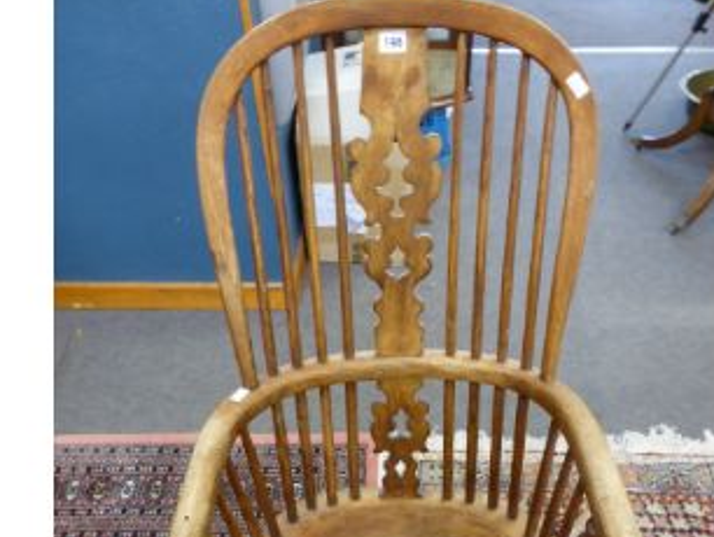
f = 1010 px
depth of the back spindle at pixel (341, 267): 139cm
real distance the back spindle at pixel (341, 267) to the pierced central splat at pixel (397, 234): 9cm
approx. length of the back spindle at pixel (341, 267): 62cm
